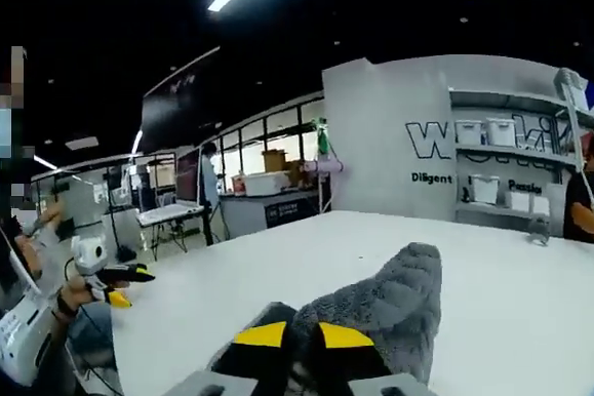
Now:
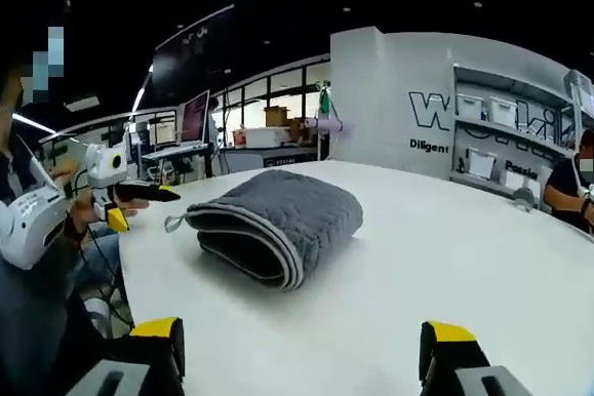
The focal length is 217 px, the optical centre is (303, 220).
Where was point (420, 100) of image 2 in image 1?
[417, 130]
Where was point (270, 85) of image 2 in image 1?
[266, 126]
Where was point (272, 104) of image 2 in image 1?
[270, 146]
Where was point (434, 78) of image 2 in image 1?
[429, 105]
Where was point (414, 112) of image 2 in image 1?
[413, 144]
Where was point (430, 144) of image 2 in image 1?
[432, 175]
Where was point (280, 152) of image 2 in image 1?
[281, 198]
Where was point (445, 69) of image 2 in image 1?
[440, 94]
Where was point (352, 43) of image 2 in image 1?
[344, 78]
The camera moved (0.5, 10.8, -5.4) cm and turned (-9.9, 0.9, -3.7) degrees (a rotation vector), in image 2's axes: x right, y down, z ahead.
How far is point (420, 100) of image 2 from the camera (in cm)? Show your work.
Same point in image 1: (417, 130)
Lens distortion: too large to triangulate
Depth ≈ 206.4 cm
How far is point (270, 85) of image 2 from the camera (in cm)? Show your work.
Same point in image 1: (266, 126)
Lens distortion: too large to triangulate
Depth ≈ 407.9 cm
